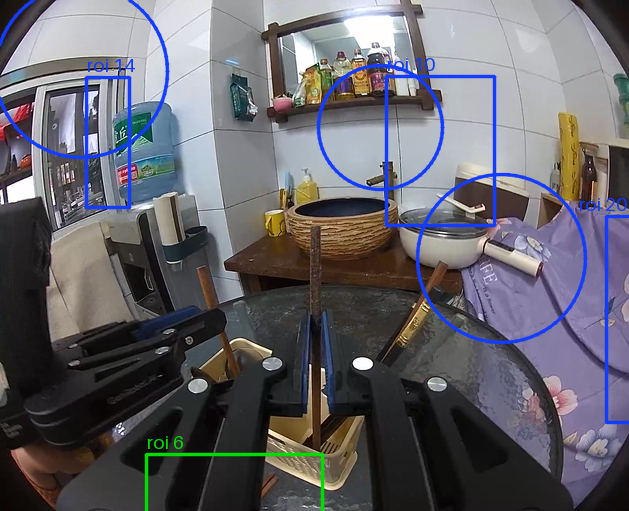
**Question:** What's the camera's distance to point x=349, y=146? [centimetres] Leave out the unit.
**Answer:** 98.0

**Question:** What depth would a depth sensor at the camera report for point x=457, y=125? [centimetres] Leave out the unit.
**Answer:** 76.8

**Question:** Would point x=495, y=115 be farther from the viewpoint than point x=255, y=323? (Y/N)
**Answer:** Y

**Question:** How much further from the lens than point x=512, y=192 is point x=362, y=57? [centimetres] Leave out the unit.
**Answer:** 14.4

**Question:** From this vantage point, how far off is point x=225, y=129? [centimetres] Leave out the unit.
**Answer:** 78.9

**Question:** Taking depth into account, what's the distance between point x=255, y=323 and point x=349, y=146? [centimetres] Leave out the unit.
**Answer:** 83.4

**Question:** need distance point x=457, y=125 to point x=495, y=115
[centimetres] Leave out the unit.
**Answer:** 19.8

